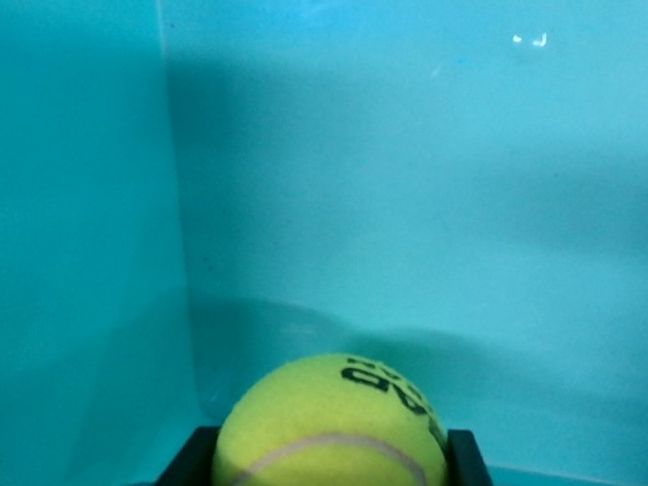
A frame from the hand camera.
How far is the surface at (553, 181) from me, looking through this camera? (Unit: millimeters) 155 mm.
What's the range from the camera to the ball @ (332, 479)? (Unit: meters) 0.119 m.
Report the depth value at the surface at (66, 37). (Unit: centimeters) 13.7 cm.
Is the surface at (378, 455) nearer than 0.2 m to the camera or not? Yep.
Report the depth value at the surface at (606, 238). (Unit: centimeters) 15.7 cm.
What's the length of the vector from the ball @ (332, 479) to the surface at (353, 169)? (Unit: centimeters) 9.3 cm.
